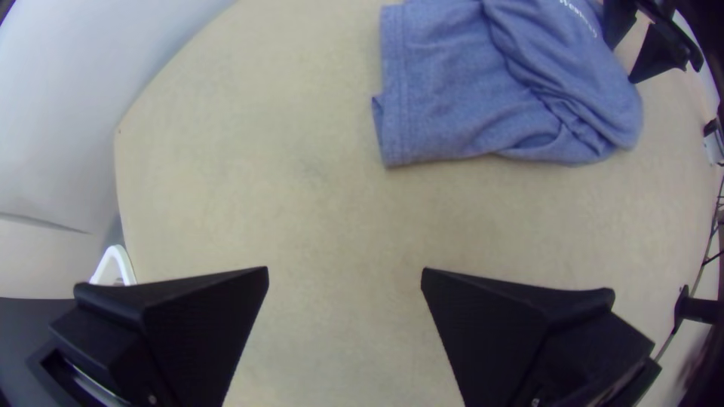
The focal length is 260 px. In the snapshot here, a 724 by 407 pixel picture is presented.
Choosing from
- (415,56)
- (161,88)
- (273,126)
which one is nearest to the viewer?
(415,56)

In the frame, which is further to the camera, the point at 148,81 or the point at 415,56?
the point at 148,81

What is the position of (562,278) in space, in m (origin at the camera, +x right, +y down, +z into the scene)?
(0.175, 0.056, 0.147)

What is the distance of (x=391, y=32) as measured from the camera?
196 millimetres

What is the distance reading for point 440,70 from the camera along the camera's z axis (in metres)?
0.182

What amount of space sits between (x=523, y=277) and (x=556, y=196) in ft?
0.234

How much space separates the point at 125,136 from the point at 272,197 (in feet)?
1.170

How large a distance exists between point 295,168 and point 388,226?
0.303 feet

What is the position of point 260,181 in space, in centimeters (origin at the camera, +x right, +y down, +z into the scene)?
(-7.5, -2.5, 22.5)

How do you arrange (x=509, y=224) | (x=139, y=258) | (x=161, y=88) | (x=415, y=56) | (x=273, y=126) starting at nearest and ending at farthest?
1. (x=509, y=224)
2. (x=415, y=56)
3. (x=273, y=126)
4. (x=139, y=258)
5. (x=161, y=88)

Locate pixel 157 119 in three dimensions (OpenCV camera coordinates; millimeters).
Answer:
(-271, -131, 293)

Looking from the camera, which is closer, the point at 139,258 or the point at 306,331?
the point at 306,331

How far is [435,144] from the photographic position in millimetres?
175

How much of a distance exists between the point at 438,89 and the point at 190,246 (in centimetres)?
27.8

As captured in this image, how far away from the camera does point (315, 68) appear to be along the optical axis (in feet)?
0.750

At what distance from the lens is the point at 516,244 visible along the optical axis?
16.3cm

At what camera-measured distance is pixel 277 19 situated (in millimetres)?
258

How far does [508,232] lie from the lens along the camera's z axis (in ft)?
0.545

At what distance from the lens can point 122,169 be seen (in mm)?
309

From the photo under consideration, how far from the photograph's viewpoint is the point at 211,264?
8.97 inches

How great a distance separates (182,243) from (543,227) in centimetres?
34.2

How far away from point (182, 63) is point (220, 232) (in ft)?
0.954

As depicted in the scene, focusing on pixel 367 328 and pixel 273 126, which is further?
pixel 273 126
